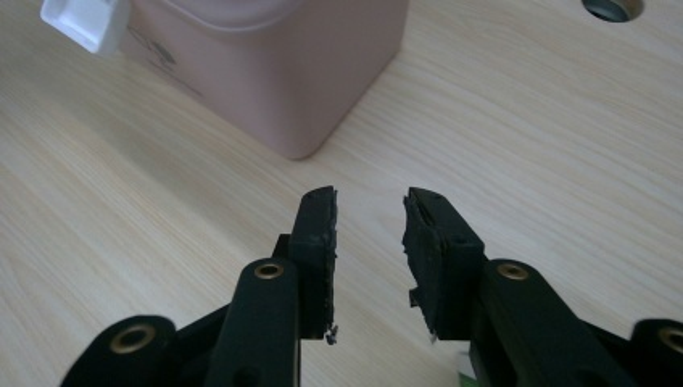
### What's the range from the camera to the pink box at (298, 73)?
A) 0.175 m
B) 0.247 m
A

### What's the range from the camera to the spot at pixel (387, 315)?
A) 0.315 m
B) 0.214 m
B

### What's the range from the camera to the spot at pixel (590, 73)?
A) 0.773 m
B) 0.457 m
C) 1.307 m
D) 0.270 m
D

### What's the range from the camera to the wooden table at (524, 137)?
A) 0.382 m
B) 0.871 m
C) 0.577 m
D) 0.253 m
D

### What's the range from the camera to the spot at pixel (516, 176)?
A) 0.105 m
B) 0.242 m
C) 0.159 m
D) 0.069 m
B

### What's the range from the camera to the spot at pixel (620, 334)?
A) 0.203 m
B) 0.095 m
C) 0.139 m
A

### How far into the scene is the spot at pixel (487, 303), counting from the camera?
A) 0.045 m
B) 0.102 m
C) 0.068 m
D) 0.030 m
C

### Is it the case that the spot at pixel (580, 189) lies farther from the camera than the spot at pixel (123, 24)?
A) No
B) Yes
B

